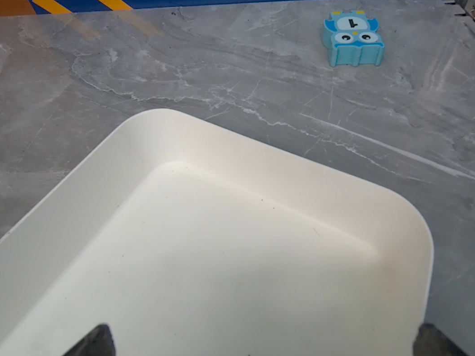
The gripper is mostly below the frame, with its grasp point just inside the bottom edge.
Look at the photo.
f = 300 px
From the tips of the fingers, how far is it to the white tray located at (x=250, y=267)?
It's 82 millimetres.
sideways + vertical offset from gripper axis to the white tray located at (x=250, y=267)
You'd move 9 millimetres left and 39 millimetres down.
